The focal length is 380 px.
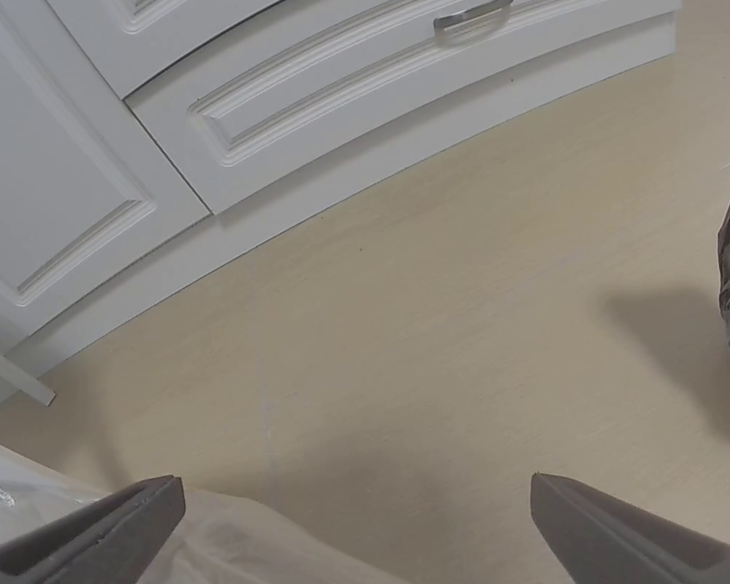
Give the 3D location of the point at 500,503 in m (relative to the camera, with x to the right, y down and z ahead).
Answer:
(0.093, 0.143, 0.230)

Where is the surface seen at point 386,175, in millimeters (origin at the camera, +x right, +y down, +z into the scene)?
(30, -160, 509)

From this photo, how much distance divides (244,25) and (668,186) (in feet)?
1.543

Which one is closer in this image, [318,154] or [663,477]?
[663,477]

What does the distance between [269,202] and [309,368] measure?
0.241 meters

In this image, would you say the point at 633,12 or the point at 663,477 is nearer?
the point at 663,477

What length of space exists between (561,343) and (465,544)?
0.168 meters

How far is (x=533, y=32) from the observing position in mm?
404

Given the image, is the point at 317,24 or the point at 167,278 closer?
the point at 317,24

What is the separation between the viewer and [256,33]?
13.23 inches

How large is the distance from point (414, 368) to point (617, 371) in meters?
0.163

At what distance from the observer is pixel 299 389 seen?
0.351 meters

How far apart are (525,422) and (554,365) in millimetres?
52

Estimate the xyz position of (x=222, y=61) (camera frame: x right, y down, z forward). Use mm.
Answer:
(-148, -243, 346)

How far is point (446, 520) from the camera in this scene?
236 millimetres

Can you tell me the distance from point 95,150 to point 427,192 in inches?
15.91

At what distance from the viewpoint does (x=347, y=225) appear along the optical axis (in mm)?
482

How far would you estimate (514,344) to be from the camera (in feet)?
0.984

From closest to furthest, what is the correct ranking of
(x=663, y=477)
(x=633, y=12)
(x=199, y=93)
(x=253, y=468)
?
(x=663, y=477), (x=253, y=468), (x=199, y=93), (x=633, y=12)

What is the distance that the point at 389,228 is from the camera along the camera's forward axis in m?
0.448

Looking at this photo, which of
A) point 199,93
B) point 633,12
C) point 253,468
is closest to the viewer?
point 253,468

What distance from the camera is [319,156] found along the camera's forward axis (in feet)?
1.484

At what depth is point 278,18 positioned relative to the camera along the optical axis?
332mm
